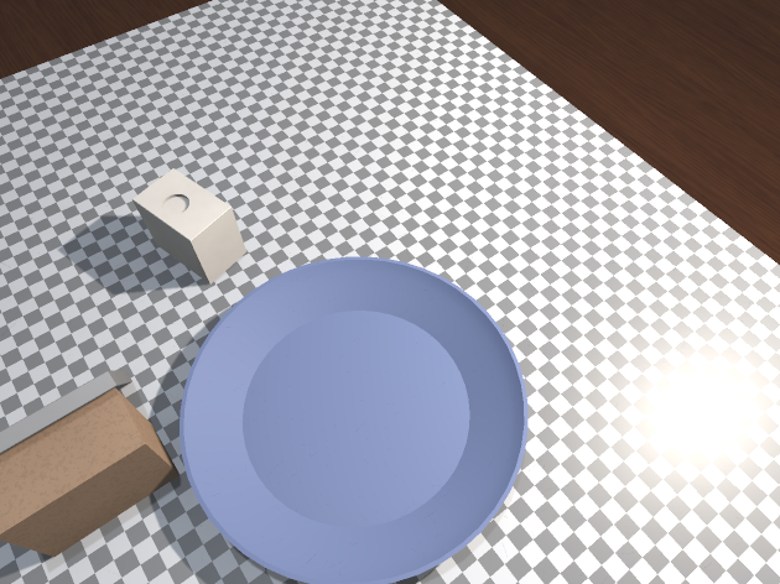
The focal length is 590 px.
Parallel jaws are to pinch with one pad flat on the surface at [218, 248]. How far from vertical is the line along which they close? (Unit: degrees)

About 90 deg.

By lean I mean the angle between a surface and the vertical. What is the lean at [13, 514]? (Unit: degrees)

About 90 deg.

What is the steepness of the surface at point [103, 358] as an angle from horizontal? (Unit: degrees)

About 0 deg.

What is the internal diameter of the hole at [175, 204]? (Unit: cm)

About 2.4 cm.

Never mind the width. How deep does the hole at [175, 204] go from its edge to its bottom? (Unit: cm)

About 0.3 cm.

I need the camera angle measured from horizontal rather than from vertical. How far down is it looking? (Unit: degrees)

About 58 deg.

